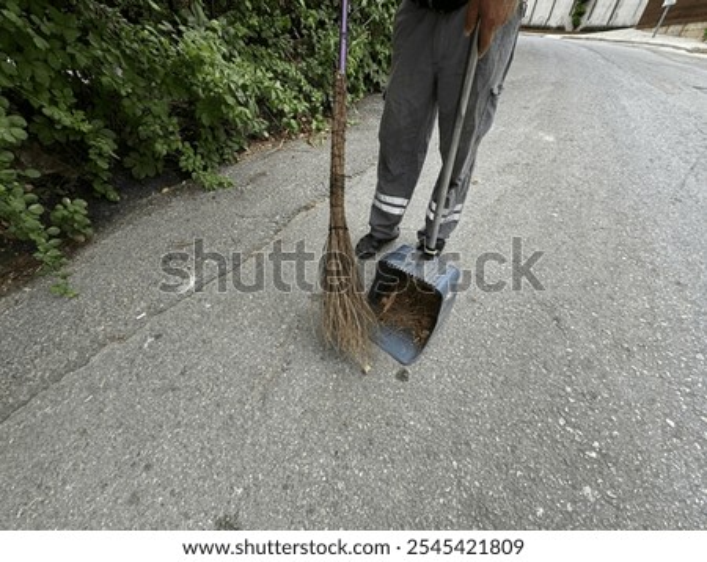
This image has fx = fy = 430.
Please report the distance between the lens and the black sneaker @ (371,245). 1.414 metres
camera to the broom bristles @ (341,258) distance pls 1.088 metres
Please determine how far apart the metal dustpan @ (421,272) and the black sneaker @ (371,245) are. 0.359 metres
